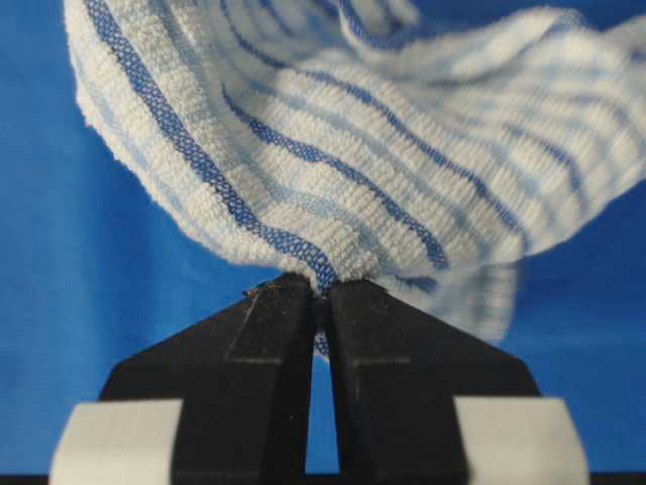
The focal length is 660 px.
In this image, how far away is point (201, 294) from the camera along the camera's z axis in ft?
0.885

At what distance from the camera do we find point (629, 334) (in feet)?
0.882

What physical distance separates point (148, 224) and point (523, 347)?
16.2 cm

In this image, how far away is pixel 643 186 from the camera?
271 mm

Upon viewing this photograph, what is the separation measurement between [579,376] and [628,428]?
0.029m

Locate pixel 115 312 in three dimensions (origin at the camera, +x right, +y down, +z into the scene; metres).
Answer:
(-0.083, 0.025, 0.269)

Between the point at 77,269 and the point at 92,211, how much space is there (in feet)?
0.080

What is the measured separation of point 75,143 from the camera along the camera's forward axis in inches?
10.68

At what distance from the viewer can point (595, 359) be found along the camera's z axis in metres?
0.268

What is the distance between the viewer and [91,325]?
0.881 feet

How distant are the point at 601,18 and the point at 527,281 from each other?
114mm

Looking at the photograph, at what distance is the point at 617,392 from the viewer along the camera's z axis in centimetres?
26.8

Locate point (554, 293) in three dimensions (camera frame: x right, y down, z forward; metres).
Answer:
(0.097, 0.017, 0.270)

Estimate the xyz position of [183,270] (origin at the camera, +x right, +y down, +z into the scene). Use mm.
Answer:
(-56, 7, 270)

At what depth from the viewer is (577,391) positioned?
26.8 centimetres

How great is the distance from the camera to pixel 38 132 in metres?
0.272

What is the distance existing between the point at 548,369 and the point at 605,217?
0.219ft

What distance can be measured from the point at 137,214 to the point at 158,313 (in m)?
0.042
